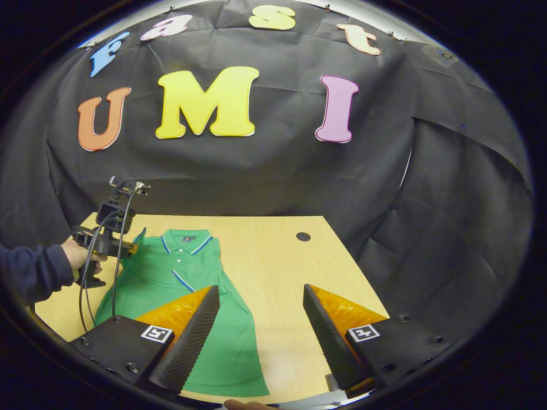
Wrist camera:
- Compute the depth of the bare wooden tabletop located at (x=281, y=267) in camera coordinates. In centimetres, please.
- ~50.6 cm
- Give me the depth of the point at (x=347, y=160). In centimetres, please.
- ~68.2 cm
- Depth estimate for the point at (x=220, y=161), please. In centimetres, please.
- ~61.0 cm
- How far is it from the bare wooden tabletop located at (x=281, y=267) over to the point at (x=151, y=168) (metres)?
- ~0.607 m
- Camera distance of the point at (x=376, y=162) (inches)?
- ~27.3 in
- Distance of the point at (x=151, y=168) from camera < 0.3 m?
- Nope
